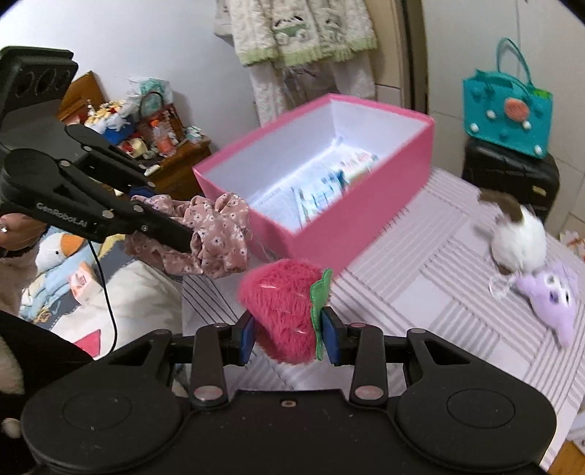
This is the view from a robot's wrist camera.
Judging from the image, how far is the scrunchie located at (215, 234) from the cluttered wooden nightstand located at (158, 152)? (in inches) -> Looks like 43.5 inches.
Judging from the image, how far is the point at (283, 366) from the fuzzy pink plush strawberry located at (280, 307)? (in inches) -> Looks like 6.3 inches.
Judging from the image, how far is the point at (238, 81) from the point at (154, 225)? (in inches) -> Looks like 60.3 inches.
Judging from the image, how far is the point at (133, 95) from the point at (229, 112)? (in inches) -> Looks like 23.7 inches.
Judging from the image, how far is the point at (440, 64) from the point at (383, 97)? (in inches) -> Looks like 16.4 inches.
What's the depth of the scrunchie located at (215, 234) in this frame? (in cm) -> 17.5 centimetres from the camera.
